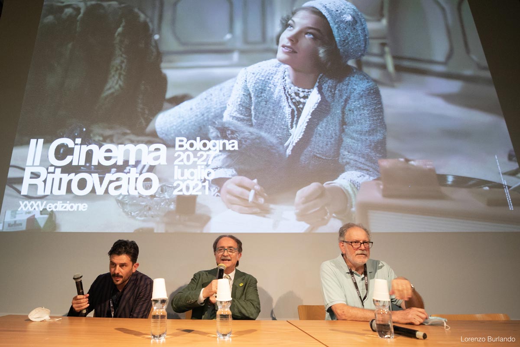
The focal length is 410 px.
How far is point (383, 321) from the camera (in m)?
1.666
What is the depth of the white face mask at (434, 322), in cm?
201.0
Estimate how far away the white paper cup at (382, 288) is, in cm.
164.3
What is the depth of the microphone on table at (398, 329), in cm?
166.0
